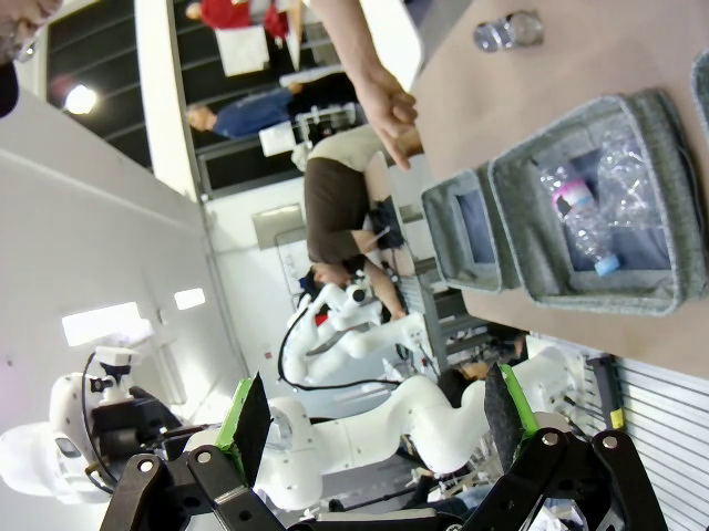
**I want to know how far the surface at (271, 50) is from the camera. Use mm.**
Close to 5964mm.

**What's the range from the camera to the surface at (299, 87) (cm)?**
Its depth is about 295.3cm.

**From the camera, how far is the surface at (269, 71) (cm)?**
It's roughly 598.7cm from the lens.

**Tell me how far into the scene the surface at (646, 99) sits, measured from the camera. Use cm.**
28.6cm, roughly.

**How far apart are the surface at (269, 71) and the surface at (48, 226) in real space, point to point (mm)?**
My estimate is 5070mm.

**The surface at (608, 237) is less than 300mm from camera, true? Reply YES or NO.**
NO

